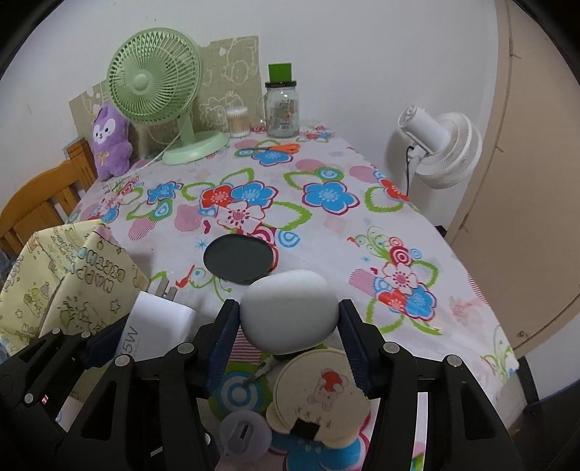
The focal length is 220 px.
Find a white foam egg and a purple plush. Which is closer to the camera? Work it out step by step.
White foam egg: pixel (289, 311), depth ≈ 11.0 cm
Purple plush: pixel (111, 149), depth ≈ 39.8 cm
Depths: 11.0 < 39.8
Closer to the camera: white foam egg
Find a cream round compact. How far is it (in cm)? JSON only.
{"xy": [319, 403], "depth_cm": 12.9}
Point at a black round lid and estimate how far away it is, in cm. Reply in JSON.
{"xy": [240, 259], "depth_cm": 21.5}
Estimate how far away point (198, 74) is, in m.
0.287
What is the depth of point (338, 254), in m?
0.234
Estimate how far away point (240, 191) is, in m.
0.329
